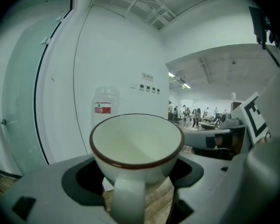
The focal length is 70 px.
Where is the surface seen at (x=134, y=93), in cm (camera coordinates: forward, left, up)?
(107.8, 7.5, 28.1)

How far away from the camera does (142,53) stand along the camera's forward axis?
1.104 m

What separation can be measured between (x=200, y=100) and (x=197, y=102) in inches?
9.91

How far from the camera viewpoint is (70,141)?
0.581 metres

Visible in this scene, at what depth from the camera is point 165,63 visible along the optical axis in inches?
58.96

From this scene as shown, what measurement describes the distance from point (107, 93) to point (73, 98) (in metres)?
0.410

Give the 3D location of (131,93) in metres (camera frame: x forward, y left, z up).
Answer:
(1.043, 0.122, 0.266)

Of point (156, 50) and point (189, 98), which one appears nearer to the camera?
point (156, 50)

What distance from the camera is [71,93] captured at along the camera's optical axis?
0.580 m

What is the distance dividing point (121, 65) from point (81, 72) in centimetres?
52.5

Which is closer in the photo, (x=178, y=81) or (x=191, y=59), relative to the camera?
(x=191, y=59)

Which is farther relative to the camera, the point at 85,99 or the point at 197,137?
the point at 85,99

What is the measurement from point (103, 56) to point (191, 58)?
161.1cm

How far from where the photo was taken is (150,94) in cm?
127.4

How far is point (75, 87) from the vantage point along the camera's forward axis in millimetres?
597

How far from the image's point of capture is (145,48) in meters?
1.119

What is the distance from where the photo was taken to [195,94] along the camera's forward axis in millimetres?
5231
